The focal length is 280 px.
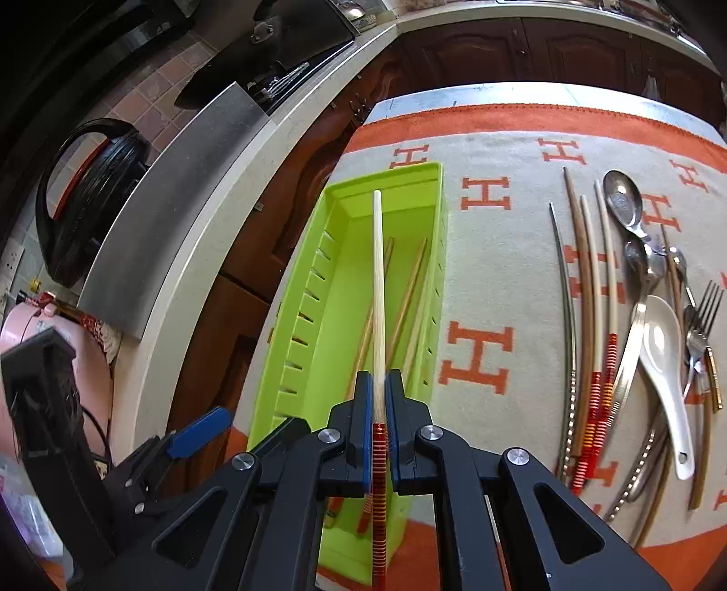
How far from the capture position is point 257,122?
0.31 m

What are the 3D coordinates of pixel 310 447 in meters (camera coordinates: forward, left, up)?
(0.073, 0.019, -0.039)

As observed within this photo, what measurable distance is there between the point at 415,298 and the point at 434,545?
18.4cm

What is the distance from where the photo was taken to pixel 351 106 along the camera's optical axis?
41.2 centimetres

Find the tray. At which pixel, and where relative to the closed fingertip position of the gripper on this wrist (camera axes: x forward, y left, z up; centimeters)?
[300,346], offset (9.2, 6.3, 0.9)

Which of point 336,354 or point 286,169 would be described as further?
point 286,169

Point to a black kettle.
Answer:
(87,196)

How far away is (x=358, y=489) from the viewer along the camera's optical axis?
0.07 m

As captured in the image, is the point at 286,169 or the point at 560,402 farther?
the point at 286,169

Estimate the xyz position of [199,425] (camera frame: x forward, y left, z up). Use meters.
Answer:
(0.160, 0.128, -0.082)

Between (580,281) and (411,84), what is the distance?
77.8 cm

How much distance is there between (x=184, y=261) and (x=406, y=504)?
289 mm

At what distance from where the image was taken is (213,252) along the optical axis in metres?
0.25

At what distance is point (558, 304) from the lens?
0.539 ft

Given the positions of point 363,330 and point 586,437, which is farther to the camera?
point 363,330

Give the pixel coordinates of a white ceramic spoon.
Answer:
(664, 364)

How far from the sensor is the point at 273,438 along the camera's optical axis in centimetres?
12.1

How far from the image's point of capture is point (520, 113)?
0.25 meters

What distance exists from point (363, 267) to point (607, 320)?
20.6 centimetres

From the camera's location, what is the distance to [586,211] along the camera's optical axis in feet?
0.57
